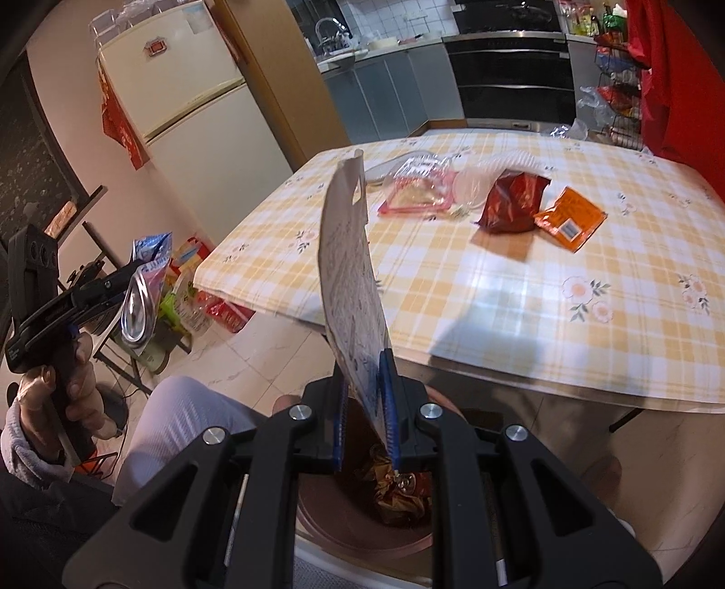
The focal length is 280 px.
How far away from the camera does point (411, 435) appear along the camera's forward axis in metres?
0.073

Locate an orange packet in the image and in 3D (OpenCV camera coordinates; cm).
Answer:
(571, 220), at (27.7, -9.3, 28.6)

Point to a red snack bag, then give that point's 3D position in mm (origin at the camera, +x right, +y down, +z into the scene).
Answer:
[512,204], at (194, -112, 314)

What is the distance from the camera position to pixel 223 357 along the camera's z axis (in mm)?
1090

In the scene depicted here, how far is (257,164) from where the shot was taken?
1.008 m

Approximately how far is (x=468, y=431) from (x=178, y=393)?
448 millimetres

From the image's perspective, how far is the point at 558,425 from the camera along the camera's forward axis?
20.22 inches

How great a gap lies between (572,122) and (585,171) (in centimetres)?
170.7

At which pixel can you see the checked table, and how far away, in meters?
(499, 317), 0.259 meters

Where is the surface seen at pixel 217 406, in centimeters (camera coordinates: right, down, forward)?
(-24.8, 19.8, 40.0)

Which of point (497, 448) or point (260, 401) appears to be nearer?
point (497, 448)

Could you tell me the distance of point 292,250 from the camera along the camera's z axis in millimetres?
479

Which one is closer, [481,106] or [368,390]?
[368,390]

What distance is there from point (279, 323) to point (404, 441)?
1.098 metres

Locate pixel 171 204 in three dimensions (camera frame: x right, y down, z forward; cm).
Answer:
(-105.6, -47.6, 122.4)

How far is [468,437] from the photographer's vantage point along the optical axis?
2.62 inches

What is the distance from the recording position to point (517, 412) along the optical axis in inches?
23.15

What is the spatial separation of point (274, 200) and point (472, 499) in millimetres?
748

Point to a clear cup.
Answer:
(480,177)

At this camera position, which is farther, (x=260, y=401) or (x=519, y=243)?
(x=260, y=401)

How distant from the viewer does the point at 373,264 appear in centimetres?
37.7
